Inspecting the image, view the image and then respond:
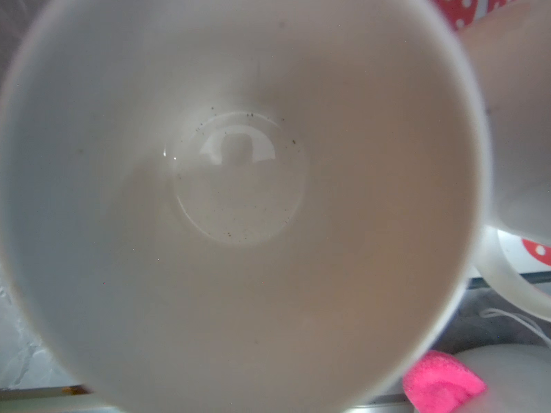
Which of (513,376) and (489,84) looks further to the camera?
(513,376)

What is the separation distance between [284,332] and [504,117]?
0.291ft

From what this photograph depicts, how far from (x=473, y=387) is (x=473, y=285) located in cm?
5.6

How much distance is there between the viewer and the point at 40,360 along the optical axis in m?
0.133

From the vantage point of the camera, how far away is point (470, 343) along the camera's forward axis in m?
0.180

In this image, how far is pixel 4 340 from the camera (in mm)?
126

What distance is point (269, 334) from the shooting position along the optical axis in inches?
3.01

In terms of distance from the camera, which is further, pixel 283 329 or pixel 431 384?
pixel 431 384

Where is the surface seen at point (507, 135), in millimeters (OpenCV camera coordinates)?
(66, -20, 77)

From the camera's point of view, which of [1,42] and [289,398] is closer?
[289,398]

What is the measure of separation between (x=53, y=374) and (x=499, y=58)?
0.875ft

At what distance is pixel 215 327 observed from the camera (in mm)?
77

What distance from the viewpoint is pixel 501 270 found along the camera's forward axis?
0.122m

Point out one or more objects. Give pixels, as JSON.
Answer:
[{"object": "pale-lined cup", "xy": [238, 200]}]

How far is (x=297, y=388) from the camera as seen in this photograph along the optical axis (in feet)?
0.195

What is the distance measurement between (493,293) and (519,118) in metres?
0.145

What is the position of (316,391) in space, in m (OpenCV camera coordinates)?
(0.009, 0.041, 0.057)

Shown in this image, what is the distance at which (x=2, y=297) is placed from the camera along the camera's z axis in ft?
0.394
